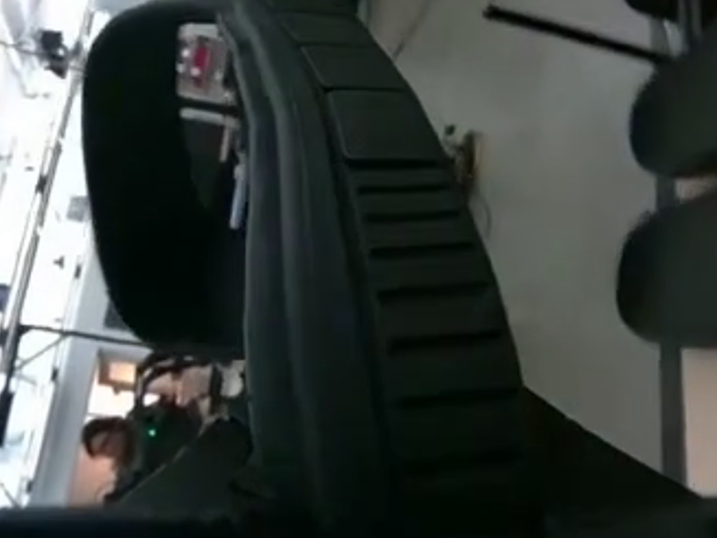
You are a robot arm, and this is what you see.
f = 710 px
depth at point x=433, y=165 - 8.3 cm.
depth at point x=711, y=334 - 37.5 cm.
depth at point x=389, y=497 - 6.6 cm.
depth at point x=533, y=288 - 253.7 cm.
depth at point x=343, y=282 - 7.6 cm.
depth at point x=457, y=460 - 6.8 cm.
